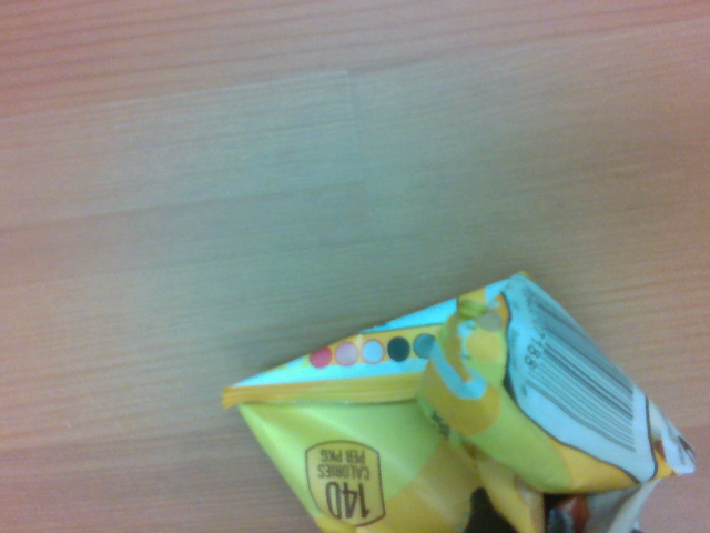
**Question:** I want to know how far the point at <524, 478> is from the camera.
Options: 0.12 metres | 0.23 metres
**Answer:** 0.12 metres

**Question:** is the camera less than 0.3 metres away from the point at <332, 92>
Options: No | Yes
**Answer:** Yes

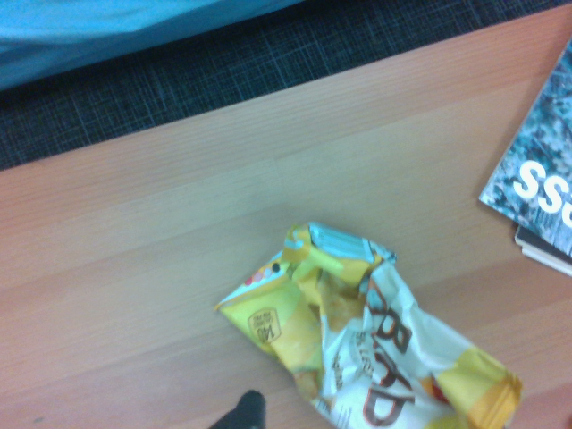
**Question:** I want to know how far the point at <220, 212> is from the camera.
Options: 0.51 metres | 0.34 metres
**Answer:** 0.34 metres

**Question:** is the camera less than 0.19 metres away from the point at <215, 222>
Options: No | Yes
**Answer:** No

